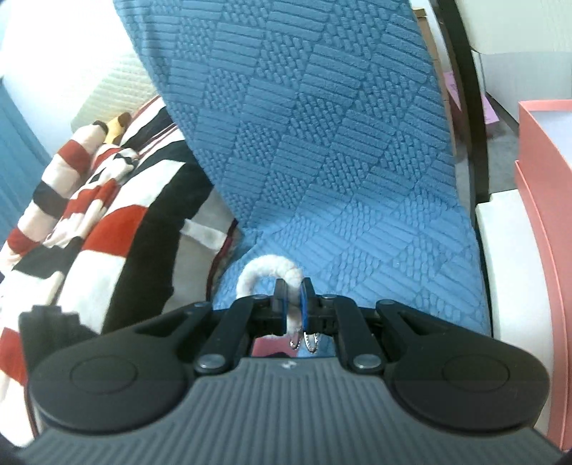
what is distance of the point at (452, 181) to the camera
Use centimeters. ~29.6 cm
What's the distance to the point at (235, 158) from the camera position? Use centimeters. ~38.4 cm
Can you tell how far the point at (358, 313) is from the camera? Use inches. ~3.1 in
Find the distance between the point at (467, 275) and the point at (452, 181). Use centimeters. ~12.8 cm
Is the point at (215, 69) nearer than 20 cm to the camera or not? no
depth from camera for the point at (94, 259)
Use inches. ~12.3 in
